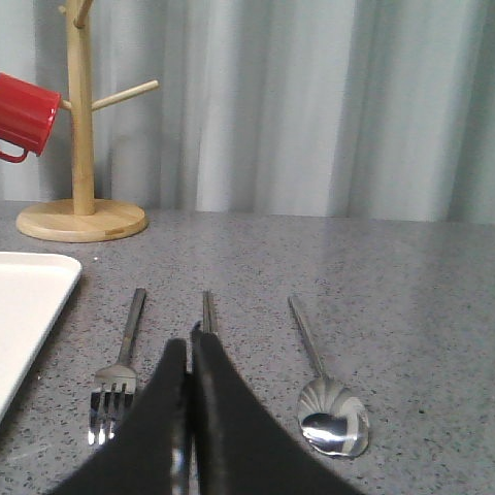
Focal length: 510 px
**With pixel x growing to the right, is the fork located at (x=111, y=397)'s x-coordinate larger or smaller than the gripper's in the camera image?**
smaller

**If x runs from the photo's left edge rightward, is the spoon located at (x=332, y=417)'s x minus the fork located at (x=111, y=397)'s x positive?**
yes

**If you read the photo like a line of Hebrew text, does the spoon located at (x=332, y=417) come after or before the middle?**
before

